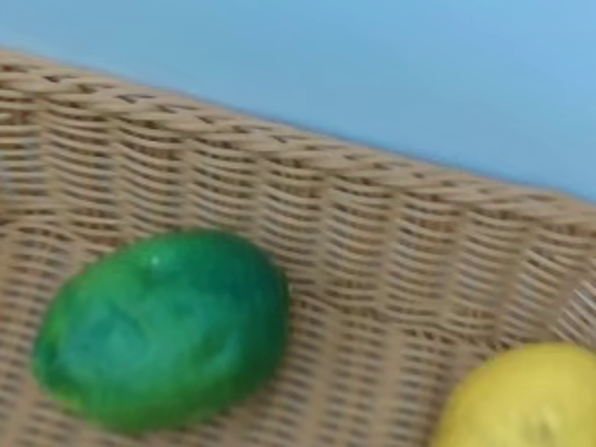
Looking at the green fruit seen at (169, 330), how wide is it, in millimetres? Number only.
61
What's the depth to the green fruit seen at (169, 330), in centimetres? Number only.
37.3
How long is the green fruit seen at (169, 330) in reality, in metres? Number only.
0.088
